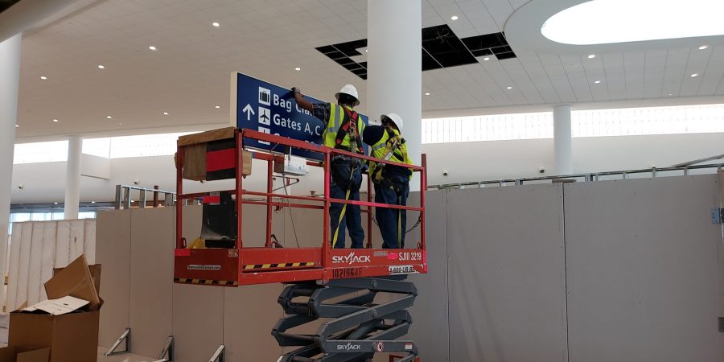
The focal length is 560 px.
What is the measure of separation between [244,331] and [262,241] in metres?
1.68

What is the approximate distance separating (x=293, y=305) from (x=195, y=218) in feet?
17.2

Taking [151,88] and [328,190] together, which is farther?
[151,88]

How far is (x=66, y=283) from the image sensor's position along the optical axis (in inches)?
324

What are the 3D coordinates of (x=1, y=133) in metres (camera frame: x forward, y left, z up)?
(15.77, 10.12, 1.34)

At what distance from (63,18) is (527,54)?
1481 centimetres

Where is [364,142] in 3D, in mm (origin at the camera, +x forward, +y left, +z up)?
(8102, -29, 551)

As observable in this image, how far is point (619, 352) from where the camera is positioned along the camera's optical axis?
7695mm

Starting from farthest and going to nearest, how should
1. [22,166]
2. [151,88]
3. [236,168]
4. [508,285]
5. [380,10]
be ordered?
[22,166], [151,88], [380,10], [508,285], [236,168]

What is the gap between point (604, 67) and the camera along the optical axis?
20.3m

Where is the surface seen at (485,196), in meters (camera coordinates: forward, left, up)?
(8.75, -1.92, -0.24)

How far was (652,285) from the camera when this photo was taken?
24.9 ft

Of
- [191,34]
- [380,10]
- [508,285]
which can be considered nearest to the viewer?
[508,285]

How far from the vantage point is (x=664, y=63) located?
1983cm

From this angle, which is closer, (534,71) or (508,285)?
(508,285)

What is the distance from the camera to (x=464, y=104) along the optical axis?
86.7 feet

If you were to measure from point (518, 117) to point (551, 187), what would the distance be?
21740 mm

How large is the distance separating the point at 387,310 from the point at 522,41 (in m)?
13.3

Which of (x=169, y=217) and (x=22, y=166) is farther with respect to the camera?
(x=22, y=166)

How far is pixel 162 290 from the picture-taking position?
38.2 ft

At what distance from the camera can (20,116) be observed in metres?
29.7

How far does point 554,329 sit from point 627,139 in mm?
21298

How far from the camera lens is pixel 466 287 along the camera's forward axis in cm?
873
